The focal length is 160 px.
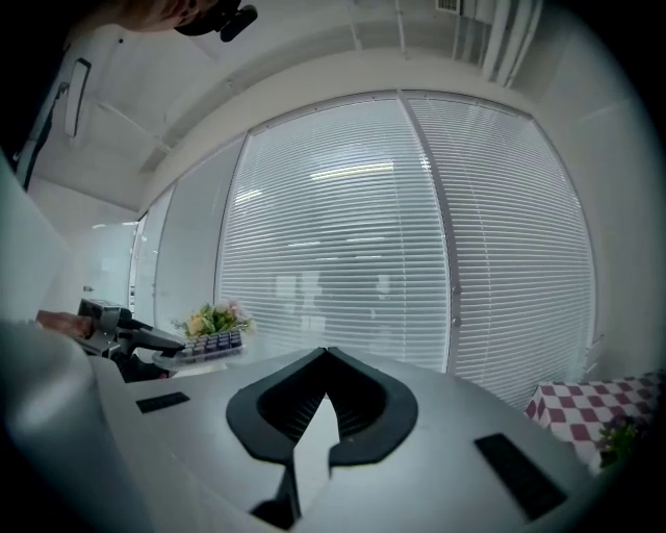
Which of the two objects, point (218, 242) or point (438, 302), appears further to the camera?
point (218, 242)

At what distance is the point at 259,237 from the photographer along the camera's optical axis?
0.668 m

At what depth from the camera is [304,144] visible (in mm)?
667

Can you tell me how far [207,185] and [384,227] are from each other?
3.872 feet

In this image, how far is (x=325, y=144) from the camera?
63.3 centimetres

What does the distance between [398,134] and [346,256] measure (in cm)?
60.3

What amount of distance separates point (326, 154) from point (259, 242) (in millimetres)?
503

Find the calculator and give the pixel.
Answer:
(213, 343)

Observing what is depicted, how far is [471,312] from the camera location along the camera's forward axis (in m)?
0.413

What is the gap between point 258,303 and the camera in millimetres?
631

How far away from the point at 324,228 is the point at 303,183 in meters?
0.247

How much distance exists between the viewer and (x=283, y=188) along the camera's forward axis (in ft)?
2.174

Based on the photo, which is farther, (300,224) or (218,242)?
(218,242)

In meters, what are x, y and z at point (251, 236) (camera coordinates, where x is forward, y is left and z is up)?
(0.682, 0.385, 0.149)

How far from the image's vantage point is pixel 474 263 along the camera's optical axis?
0.427m

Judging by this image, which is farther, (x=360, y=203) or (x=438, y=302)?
(x=360, y=203)

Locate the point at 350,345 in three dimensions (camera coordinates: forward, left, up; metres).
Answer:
(0.515, -0.059, -0.268)

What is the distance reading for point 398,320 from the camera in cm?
48.3
